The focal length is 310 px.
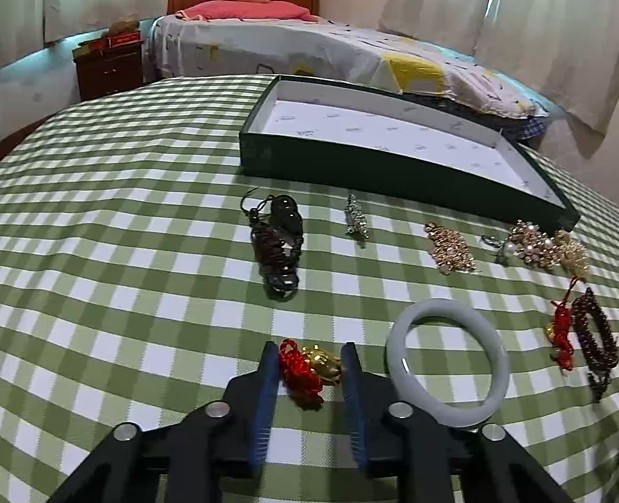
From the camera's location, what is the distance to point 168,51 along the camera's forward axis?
1374 millimetres

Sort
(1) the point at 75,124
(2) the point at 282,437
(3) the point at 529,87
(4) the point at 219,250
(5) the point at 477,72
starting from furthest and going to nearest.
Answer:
(3) the point at 529,87, (5) the point at 477,72, (1) the point at 75,124, (4) the point at 219,250, (2) the point at 282,437

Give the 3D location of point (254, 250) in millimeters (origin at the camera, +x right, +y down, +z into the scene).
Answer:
(-30, -1, 169)

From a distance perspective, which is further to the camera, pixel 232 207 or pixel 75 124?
pixel 75 124

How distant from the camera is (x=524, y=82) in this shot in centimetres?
121.3

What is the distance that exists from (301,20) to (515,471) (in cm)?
244.5

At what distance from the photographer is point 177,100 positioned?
355mm

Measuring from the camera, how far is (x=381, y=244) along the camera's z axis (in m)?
0.190

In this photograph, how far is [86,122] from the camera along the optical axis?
304 millimetres

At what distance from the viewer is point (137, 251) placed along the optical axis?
0.523 ft

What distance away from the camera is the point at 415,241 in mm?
198

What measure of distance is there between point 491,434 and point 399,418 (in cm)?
2.6

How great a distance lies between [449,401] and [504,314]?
0.078m

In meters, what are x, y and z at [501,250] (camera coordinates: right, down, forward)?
(0.144, -0.003, 0.199)

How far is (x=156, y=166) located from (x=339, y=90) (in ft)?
0.830

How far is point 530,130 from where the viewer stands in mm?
1179

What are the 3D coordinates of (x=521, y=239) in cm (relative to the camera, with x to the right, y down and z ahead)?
(17.7, -1.3, 21.4)

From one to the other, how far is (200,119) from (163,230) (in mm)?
187

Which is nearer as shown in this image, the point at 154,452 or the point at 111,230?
the point at 154,452

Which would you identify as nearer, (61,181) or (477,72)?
(61,181)

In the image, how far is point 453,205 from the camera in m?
0.232

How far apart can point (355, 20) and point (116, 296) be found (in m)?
2.757

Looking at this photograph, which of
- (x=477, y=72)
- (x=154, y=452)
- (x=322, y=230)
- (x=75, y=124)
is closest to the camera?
(x=154, y=452)
